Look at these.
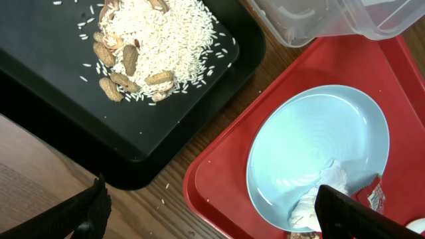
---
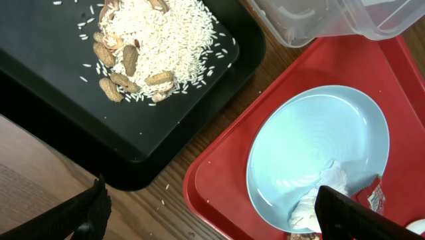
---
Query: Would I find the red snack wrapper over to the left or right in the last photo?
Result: Right.
